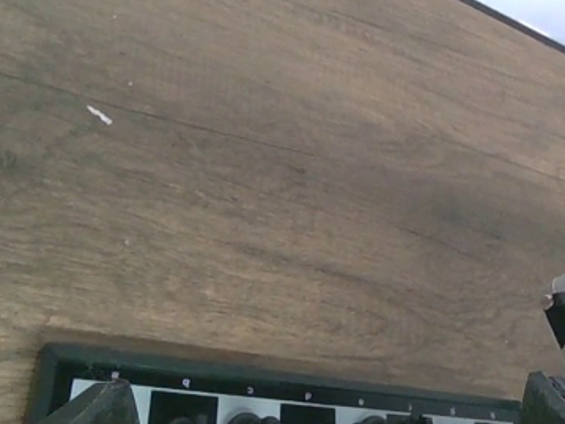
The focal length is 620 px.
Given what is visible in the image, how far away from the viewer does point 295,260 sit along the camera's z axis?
358 mm

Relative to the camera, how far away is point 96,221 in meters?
0.311

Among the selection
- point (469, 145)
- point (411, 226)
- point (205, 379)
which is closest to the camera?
point (205, 379)

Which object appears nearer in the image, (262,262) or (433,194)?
(262,262)

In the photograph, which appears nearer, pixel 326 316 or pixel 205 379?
pixel 205 379

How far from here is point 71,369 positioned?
263 mm

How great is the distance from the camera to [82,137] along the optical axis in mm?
325

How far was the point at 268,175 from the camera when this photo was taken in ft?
1.227

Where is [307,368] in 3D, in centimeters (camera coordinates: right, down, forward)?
(1.4, 8.4, 33.4)

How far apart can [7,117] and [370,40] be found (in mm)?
276

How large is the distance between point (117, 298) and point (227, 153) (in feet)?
0.359

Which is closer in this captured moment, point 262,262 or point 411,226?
point 262,262

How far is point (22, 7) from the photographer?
0.339m

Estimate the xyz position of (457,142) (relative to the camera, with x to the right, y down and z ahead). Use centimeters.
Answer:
(13.8, -5.5, 47.6)

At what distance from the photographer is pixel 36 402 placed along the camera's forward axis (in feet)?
0.834

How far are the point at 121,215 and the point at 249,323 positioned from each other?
0.086m

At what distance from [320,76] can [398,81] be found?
0.075 meters

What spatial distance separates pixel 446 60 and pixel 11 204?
1.200 feet

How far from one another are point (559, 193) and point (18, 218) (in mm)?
427

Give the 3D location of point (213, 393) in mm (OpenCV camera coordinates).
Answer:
(-31, 83, 288)

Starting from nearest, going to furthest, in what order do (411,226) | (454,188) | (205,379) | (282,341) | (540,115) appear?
(205,379)
(282,341)
(411,226)
(454,188)
(540,115)

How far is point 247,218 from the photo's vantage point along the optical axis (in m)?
0.354

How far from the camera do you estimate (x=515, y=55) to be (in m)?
0.575
